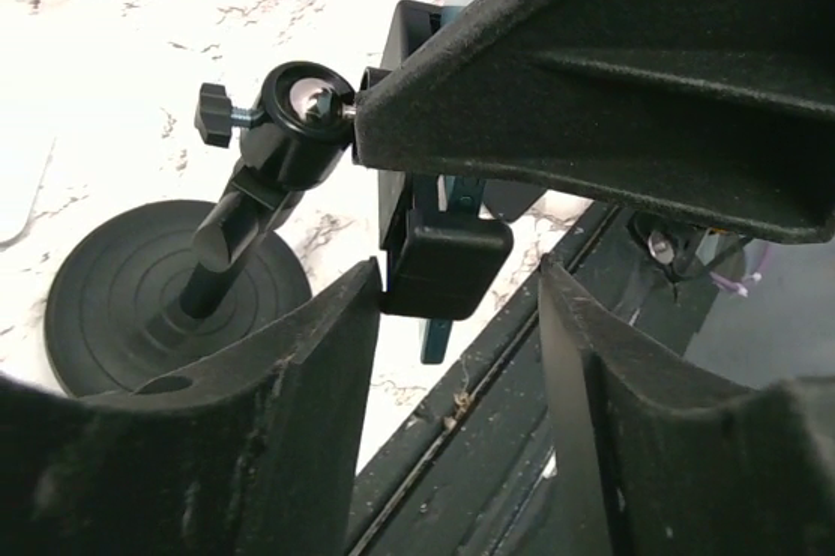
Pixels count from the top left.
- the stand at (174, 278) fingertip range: 18 cm
